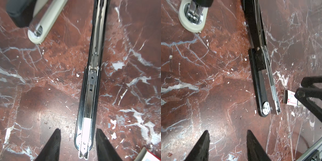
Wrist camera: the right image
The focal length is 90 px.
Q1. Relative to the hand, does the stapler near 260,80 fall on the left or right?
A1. right

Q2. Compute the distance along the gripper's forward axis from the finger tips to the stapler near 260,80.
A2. 13.0 centimetres

